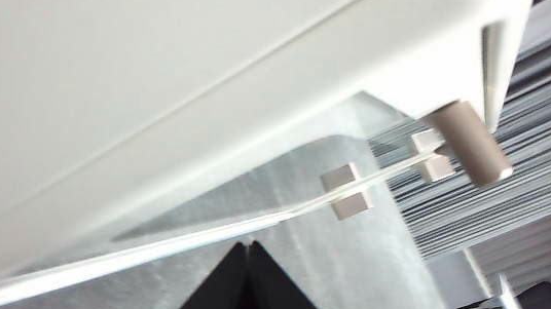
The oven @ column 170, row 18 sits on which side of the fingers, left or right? left
